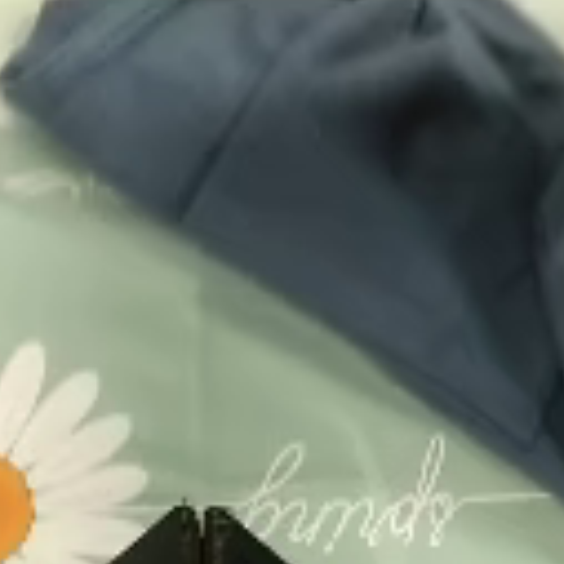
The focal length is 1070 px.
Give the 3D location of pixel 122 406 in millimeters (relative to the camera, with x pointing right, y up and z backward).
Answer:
(-55, -43, -364)

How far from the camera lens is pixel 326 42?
43.2 cm

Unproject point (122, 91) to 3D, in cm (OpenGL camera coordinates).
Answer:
(-5.7, 6.8, -38.6)

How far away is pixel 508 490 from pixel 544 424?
0.033 metres

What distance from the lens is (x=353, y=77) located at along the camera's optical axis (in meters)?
0.435

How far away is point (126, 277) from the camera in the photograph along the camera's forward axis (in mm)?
374

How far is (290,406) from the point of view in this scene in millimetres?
396

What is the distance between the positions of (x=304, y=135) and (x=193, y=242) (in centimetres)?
6.6

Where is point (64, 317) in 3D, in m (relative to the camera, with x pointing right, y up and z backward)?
(-0.074, -0.012, -0.361)

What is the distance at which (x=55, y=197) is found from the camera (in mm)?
367

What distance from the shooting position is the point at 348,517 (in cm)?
40.0

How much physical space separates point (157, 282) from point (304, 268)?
0.199 ft

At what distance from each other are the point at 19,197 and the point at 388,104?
15.9 cm

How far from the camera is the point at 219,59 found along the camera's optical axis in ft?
1.338

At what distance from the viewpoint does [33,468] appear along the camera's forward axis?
34.5 centimetres

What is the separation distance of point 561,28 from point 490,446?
19.1 cm

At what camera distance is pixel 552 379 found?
1.497 feet

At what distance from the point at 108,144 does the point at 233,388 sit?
0.098m
